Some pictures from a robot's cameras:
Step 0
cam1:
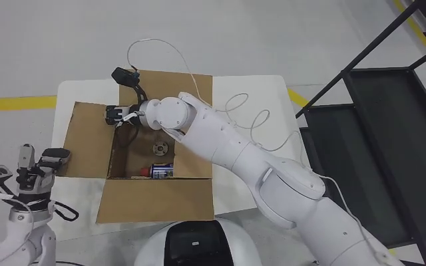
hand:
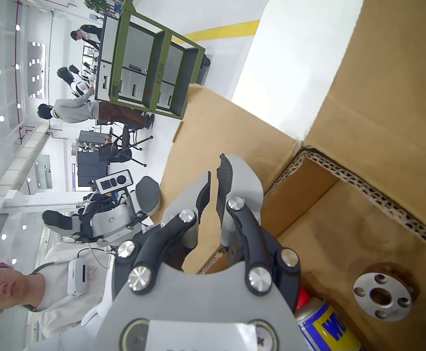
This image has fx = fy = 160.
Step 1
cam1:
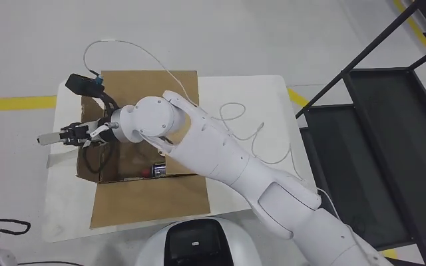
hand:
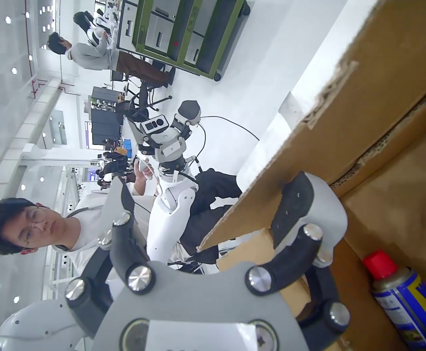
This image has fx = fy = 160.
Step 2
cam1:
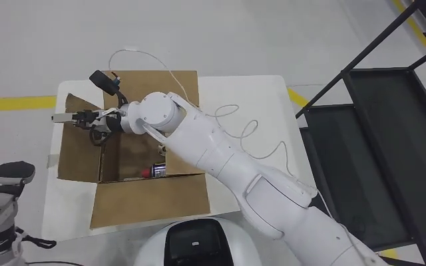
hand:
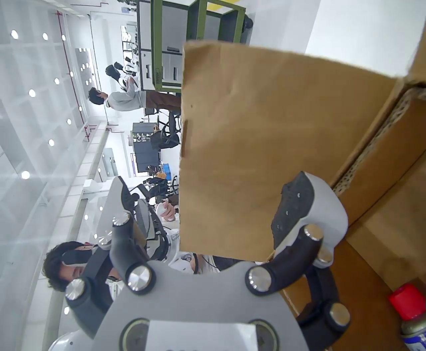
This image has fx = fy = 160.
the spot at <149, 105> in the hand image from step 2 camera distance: 252 cm
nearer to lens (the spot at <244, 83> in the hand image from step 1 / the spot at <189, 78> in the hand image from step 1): the spot at <244, 83> in the hand image from step 1
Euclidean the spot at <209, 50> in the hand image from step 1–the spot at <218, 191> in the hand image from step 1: 130 cm
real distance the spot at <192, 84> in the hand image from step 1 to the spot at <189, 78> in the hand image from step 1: 14 cm
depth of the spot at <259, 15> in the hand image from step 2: 108 cm
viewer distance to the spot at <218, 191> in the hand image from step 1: 83 cm
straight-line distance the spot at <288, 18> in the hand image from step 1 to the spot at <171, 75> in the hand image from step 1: 197 cm
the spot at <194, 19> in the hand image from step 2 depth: 112 cm
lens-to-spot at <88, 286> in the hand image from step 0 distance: 66 cm
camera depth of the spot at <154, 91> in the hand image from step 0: 130 cm
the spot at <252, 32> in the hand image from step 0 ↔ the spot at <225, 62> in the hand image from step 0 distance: 28 cm
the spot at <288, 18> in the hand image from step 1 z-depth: 91 cm
